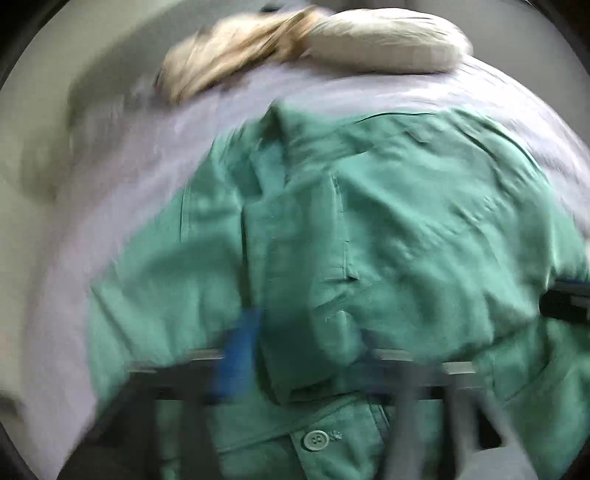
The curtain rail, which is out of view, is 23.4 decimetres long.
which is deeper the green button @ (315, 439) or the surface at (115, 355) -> The surface at (115, 355)
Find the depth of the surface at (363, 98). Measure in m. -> 0.291m
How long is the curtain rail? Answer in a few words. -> 23.4 decimetres
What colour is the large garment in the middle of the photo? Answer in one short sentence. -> The garment is green.
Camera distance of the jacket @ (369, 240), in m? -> 0.152m
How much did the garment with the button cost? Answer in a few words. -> Can't tell from the photo.
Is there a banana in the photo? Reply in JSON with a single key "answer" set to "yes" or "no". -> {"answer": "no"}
